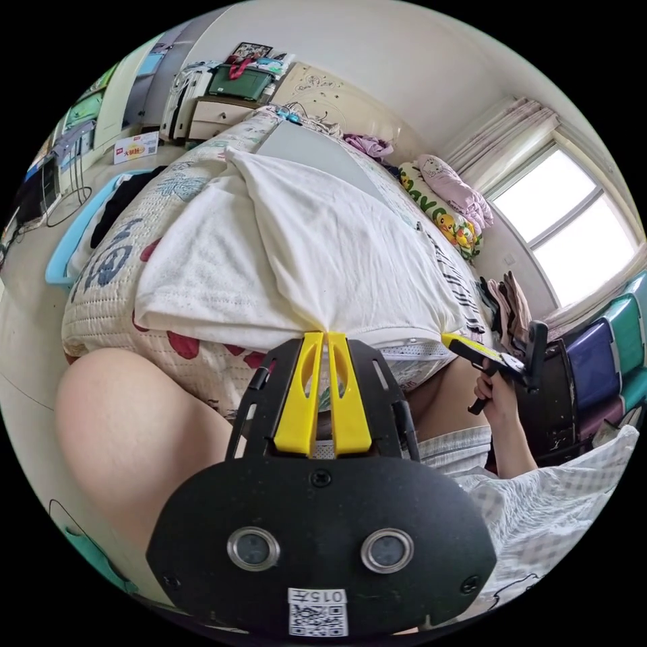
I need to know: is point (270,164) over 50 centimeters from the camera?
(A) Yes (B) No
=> (B) No
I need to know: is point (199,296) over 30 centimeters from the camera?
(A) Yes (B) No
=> (B) No
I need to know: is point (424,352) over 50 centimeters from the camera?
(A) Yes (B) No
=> (B) No
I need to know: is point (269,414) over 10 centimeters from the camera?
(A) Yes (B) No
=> (B) No
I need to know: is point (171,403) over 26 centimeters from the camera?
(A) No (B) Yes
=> (A) No
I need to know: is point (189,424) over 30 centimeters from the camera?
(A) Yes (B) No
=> (B) No
